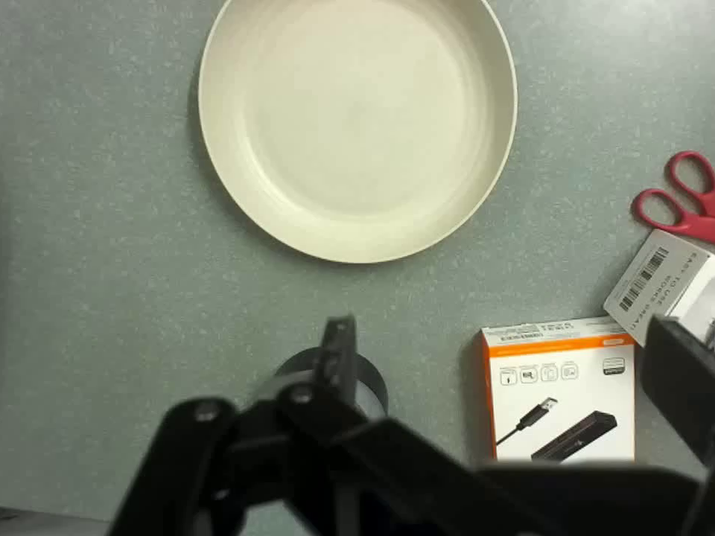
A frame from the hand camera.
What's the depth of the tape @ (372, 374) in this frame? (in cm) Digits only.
51.0
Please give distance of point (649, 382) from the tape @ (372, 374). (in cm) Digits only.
37.1
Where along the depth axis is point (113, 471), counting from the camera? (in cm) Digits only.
58.2
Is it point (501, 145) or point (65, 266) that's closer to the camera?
point (501, 145)
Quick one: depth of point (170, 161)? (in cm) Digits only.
49.3
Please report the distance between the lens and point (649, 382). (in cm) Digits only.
15.1
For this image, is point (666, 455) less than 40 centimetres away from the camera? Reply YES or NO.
NO
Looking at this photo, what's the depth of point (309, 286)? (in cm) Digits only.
51.4
